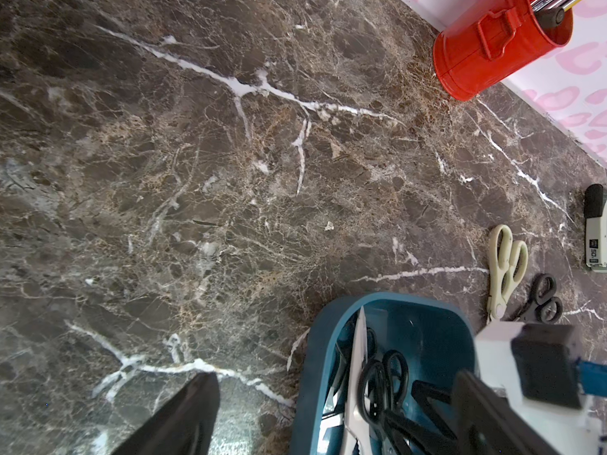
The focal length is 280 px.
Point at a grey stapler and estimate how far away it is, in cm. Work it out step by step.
Position in the image: (601, 200)
Opposite edges: (597, 272), (605, 187)
Apparent size = √((605 − 597)² + (272 − 187)²) = 85 px
Actual size ≈ 14.9 cm
Depth = focal length × actual size / apparent size = 280 × 14.9 / 85 = 49.1 cm
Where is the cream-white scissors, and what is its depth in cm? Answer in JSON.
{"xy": [507, 259], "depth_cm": 38.9}
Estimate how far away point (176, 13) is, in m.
0.228
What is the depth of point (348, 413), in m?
0.251
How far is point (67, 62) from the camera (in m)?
0.193
